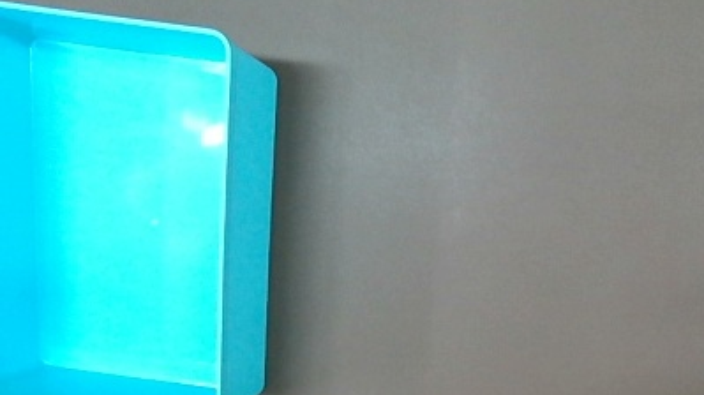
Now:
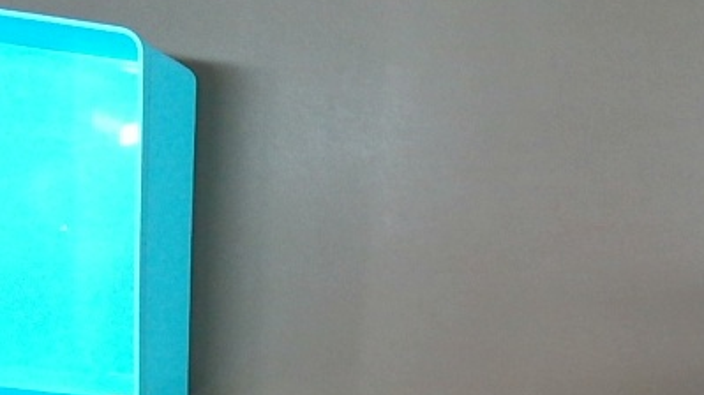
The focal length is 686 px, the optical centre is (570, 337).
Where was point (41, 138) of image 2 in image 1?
[136, 137]
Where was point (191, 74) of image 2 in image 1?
[273, 74]
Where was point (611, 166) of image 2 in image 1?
[681, 161]
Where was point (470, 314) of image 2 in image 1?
[536, 309]
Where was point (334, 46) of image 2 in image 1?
[408, 44]
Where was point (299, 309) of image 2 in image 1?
[370, 302]
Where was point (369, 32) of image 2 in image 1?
[442, 29]
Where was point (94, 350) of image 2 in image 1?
[180, 338]
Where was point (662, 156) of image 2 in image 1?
out of view
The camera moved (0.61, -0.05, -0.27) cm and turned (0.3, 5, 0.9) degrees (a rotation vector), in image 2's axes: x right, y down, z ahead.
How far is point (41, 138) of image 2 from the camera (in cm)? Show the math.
Same point in image 1: (136, 137)
Lens distortion: small
With the camera's turn undone = (136, 137) rotated by (-0.3, -5, -0.9) degrees = (44, 136)
Parallax in x = 44 - 41 = 3 px, too small to triangulate
Depth by eye ≈ 58.0 cm
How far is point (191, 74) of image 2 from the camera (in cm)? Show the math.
Same point in image 1: (273, 74)
Lens distortion: small
With the camera's turn undone = (273, 74) rotated by (-0.3, -5, -0.9) degrees = (195, 72)
Parallax in x = 195 - 191 = 4 px, too small to triangulate
Depth by eye ≈ 57.1 cm
